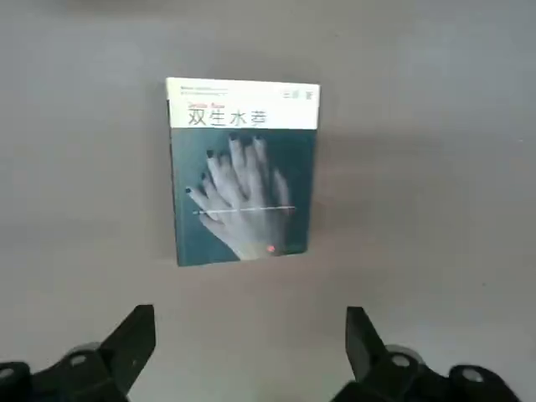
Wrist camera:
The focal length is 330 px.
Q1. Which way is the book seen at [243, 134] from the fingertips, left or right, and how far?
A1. left by 1.0 inches

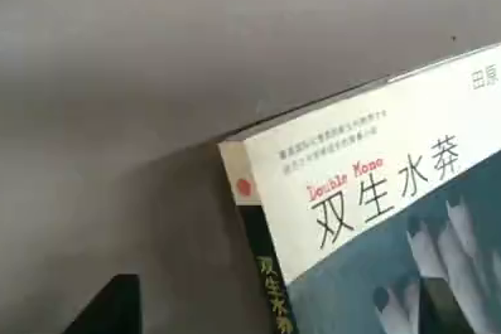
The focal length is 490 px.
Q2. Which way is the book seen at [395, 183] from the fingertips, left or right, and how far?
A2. right by 1.6 inches

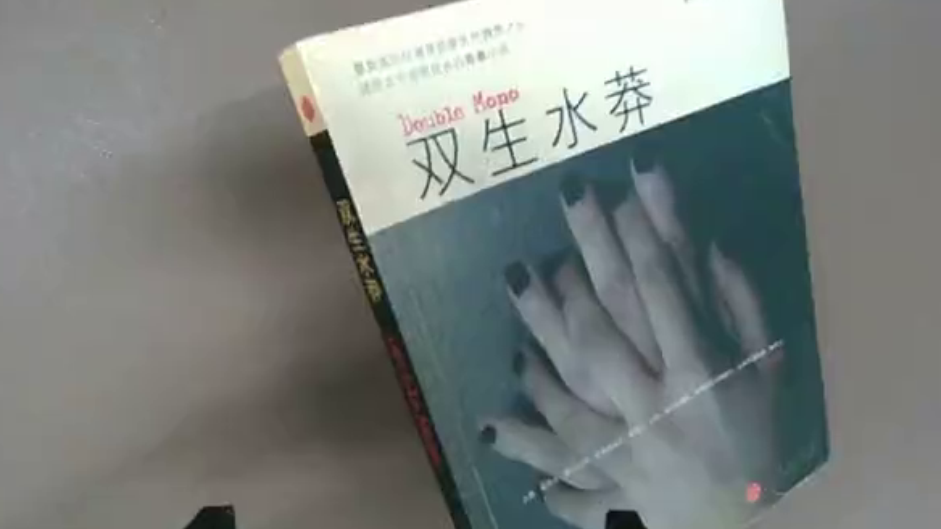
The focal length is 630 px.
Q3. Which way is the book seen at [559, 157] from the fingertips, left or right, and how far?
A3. right by 1.5 inches

